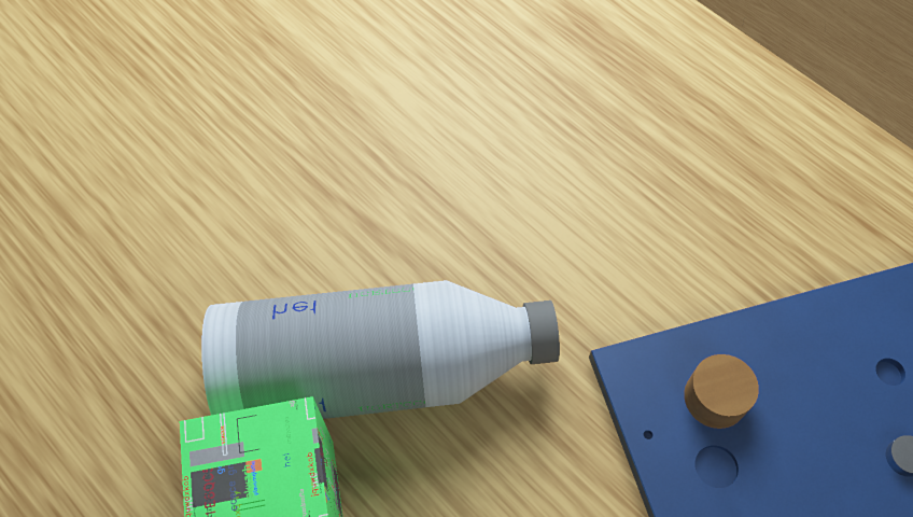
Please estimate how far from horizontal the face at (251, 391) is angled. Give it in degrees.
47 deg

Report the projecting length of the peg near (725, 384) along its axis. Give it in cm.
2 cm

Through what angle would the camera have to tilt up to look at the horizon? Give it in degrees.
62 deg

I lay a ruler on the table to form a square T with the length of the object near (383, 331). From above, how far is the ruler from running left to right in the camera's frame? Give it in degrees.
84 deg

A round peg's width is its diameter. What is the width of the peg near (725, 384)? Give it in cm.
3 cm

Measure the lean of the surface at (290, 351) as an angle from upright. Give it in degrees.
74 deg

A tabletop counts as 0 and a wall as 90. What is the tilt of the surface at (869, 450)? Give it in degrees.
0 deg

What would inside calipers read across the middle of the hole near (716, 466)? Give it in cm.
2 cm

